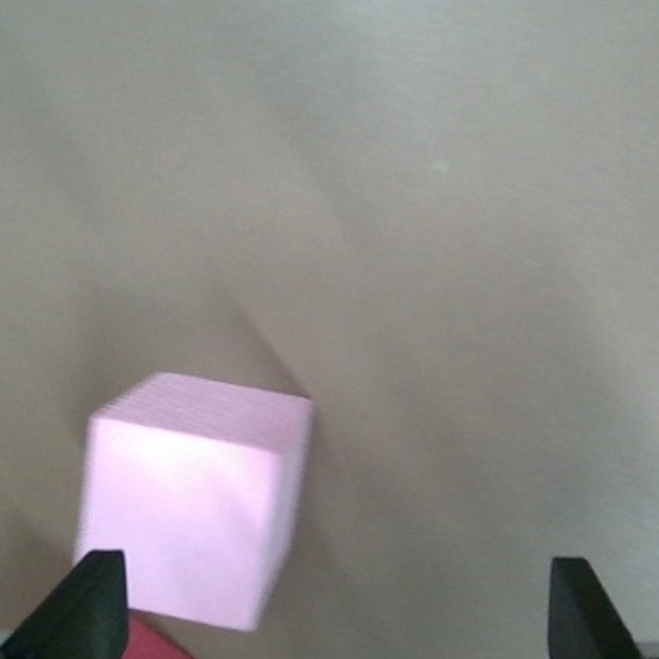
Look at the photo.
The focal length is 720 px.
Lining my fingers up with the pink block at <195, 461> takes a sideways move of forty-eight millimetres left.
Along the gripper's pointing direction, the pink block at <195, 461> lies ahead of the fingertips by fifty-nine millimetres.
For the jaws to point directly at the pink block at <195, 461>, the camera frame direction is up.
